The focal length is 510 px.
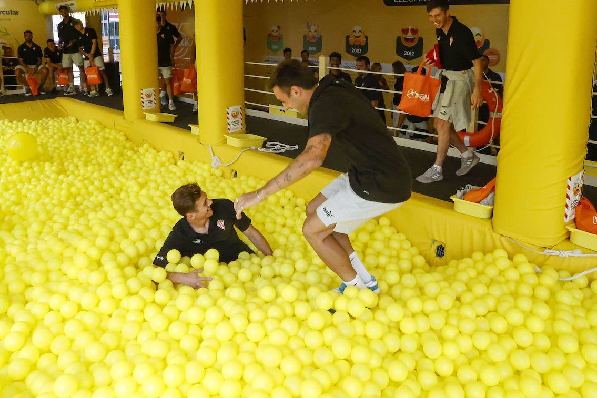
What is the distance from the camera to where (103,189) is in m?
5.27

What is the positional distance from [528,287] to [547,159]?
31.2 inches

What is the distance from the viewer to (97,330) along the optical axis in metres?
2.80

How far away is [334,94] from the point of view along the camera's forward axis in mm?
2715

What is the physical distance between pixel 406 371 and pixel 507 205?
1.51m

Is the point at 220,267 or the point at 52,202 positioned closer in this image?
the point at 220,267

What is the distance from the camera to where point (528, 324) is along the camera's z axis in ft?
8.82

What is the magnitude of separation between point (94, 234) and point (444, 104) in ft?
9.72

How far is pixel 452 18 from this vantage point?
4.19 meters

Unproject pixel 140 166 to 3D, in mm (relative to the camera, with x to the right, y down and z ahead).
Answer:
(-1869, -385, 6132)

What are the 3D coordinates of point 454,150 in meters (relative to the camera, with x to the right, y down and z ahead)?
(1.65, -0.51, 5.40)

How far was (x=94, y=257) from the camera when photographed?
136 inches

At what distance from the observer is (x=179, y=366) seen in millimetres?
2365

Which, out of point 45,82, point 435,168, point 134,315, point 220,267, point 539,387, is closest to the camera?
point 539,387

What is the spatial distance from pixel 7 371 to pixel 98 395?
59cm

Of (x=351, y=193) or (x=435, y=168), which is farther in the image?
(x=435, y=168)

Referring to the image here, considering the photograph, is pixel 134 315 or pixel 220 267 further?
pixel 220 267

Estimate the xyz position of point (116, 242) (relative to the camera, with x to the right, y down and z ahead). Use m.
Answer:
(-1.30, 0.31, 3.71)

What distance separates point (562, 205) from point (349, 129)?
150cm

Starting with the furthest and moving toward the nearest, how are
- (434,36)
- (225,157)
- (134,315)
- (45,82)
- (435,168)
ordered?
(45,82), (434,36), (225,157), (435,168), (134,315)

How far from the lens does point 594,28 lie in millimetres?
2925

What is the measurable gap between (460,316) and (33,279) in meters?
2.54

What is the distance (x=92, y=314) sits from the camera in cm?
285
